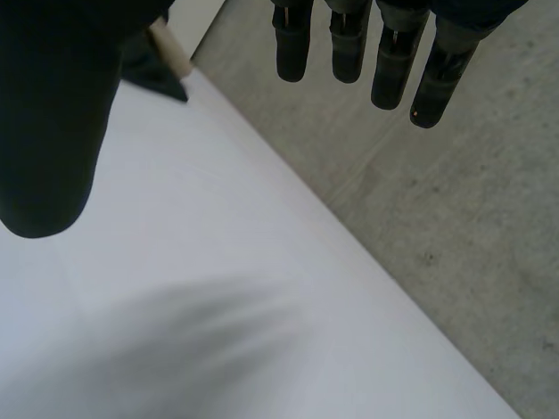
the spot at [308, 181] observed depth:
751 mm
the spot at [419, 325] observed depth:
548 mm
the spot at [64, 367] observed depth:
180 mm
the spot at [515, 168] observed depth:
549 mm
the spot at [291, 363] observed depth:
291 mm
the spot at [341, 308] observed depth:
417 mm
